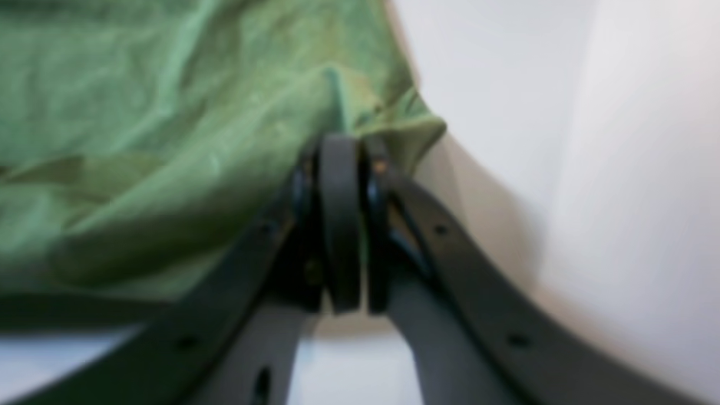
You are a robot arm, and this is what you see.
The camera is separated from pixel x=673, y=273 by 0.208 meters.
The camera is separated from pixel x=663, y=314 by 0.203 meters.
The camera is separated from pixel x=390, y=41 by 0.192 meters.
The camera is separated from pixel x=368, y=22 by 0.194 meters.
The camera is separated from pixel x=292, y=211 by 0.090 meters.
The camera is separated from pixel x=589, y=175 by 0.215 meters.
